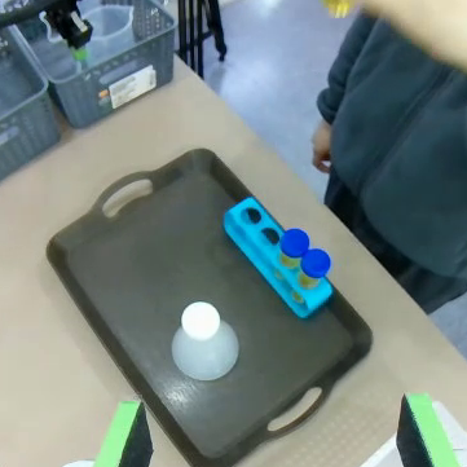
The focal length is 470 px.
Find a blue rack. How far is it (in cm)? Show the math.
Pixel: (250, 227)
Edges: (231, 207), (319, 305)
Size in the image = √((319 − 231)² + (305 − 207)²) = 132 px
Physical size ≈ 17.2 cm
Distance from the camera = focal length × physical size / size in the image = 470 × 17.2 / 132 = 61.2 cm
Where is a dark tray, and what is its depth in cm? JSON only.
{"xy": [135, 265], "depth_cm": 63.0}
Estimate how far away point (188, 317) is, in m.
0.466
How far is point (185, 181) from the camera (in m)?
0.688
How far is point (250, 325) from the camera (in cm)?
61.4
